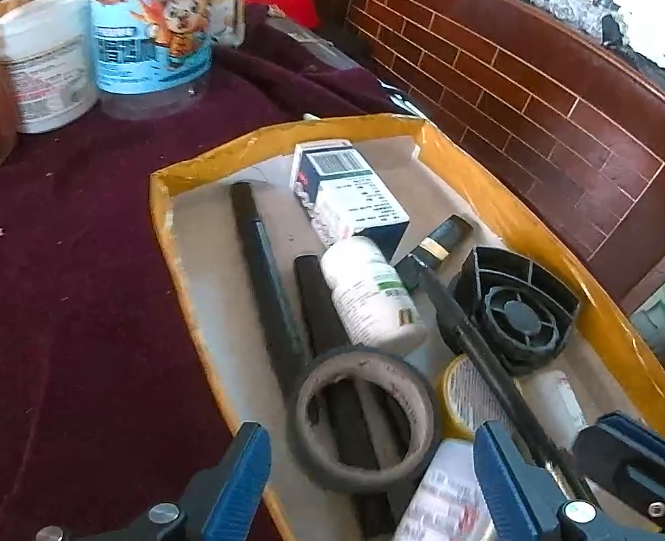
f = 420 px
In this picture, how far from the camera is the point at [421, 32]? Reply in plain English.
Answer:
That's 88.6 centimetres.
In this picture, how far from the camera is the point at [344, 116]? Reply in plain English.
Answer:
That's 30.5 centimetres.
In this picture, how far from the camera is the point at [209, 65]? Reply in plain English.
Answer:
That's 31.7 centimetres.
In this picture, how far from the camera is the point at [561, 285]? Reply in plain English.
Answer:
That's 19.4 centimetres.
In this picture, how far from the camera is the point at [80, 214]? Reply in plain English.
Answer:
That's 22.8 centimetres.
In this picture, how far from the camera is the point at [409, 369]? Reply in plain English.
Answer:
That's 15.9 centimetres.
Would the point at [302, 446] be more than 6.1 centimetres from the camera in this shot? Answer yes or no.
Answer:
Yes.
